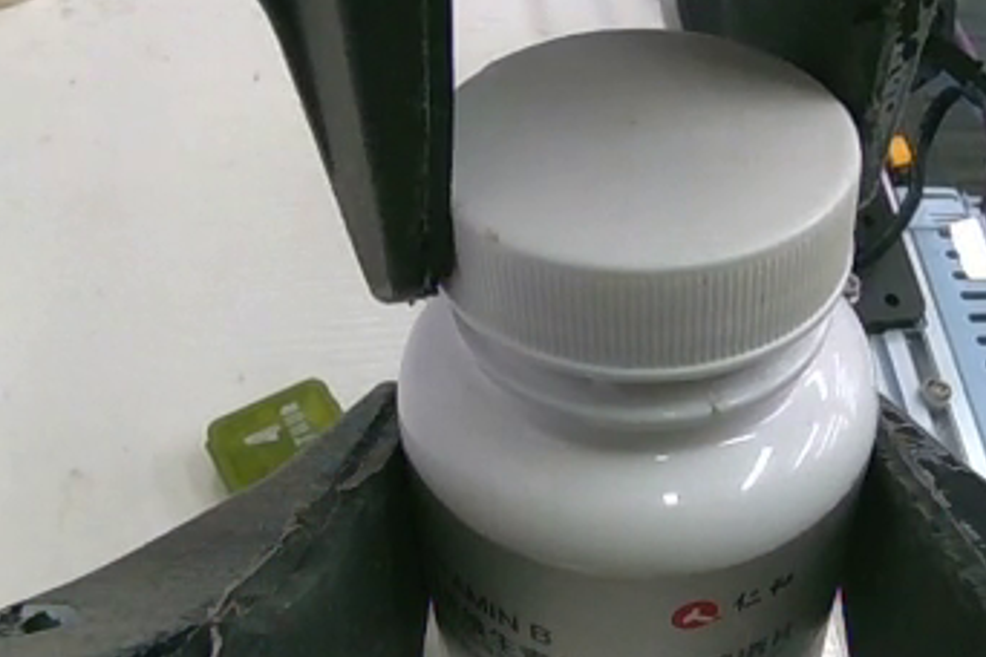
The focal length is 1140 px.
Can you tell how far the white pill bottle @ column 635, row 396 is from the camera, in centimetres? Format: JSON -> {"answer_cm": 9.6}
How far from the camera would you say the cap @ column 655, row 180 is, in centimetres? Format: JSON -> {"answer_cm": 9.6}
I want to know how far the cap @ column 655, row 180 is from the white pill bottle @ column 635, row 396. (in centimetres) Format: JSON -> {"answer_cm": 1.8}
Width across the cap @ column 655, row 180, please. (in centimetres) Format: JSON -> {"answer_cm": 3.4}
